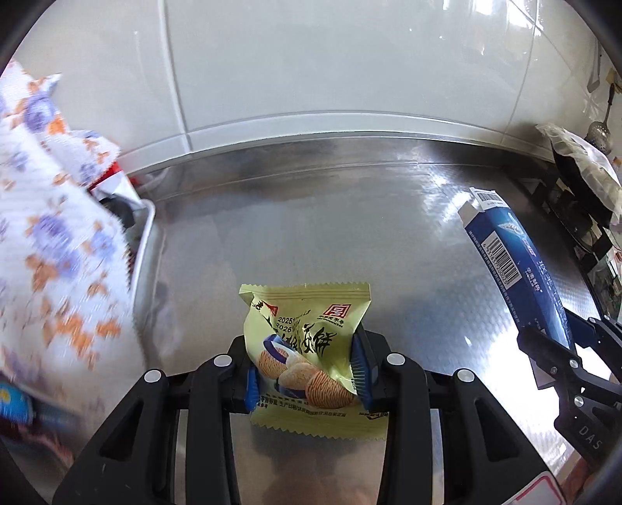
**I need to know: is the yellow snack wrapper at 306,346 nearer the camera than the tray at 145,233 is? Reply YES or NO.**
YES

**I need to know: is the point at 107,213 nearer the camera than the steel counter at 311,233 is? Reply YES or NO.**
YES

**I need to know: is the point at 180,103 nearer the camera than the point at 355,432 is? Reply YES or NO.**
NO

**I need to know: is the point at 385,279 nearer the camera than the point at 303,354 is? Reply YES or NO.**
NO

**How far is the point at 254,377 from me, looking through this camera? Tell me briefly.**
The depth is 7.4 cm.

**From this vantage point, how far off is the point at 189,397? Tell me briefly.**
I'd say 6.1 cm.

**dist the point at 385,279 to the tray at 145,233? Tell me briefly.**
Straight line: 25.2 cm.

